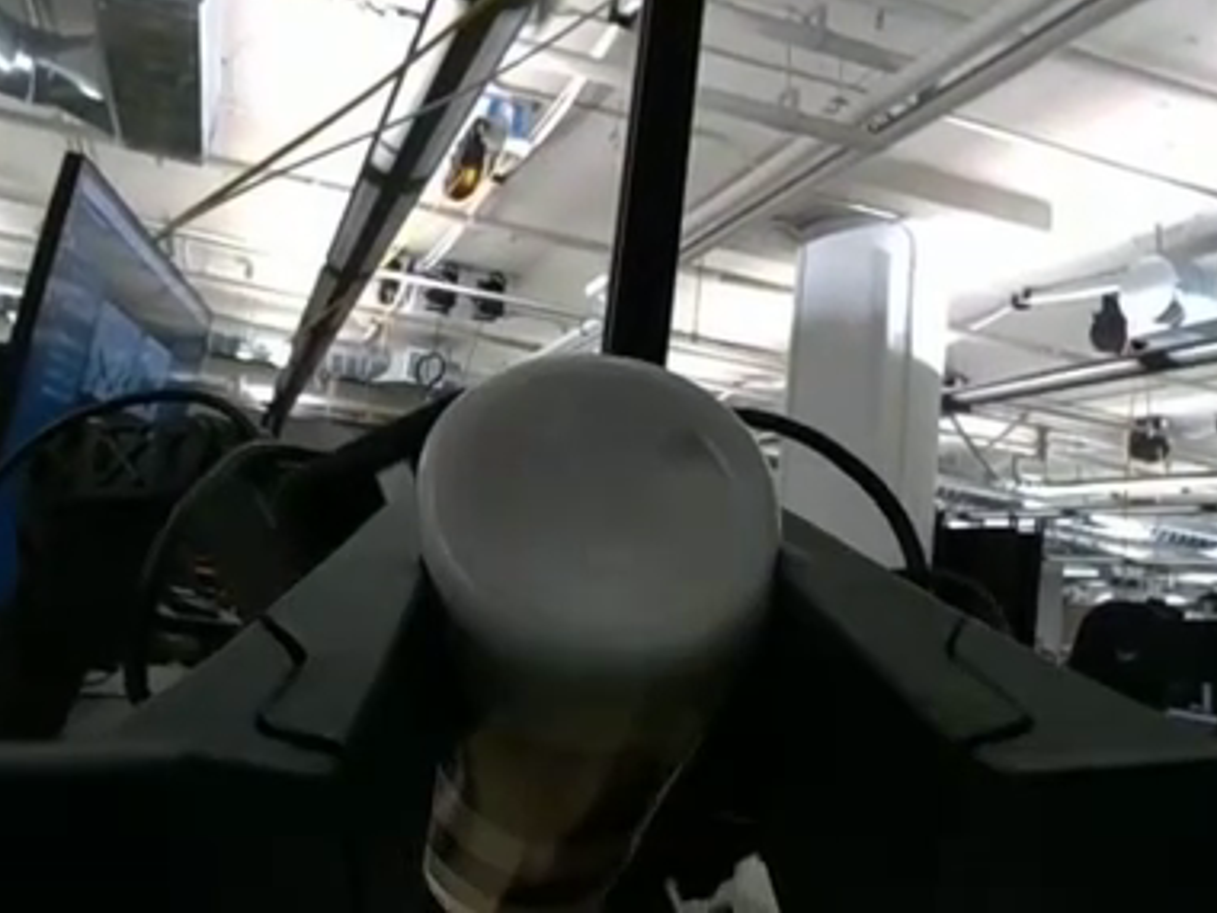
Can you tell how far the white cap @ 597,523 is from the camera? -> about 8.4 centimeters
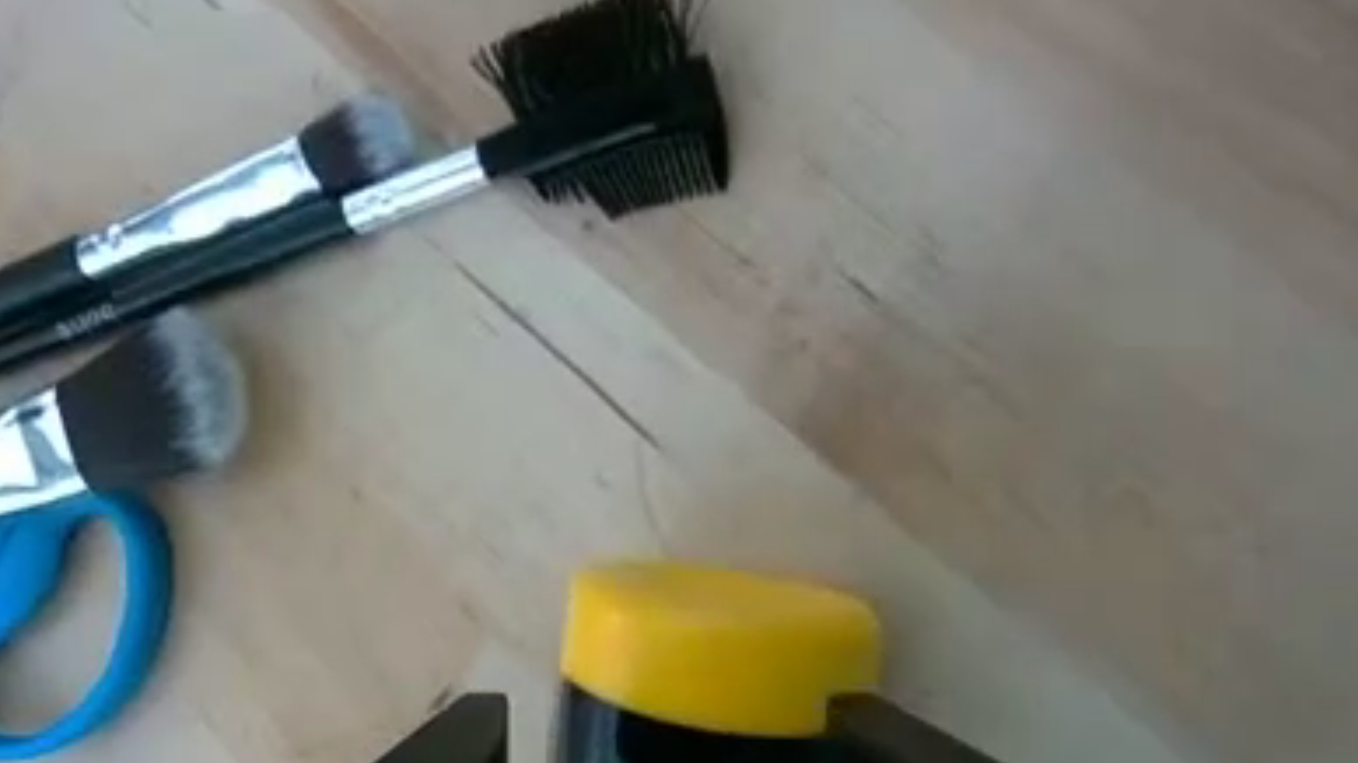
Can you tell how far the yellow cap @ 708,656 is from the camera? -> about 10.7 centimeters
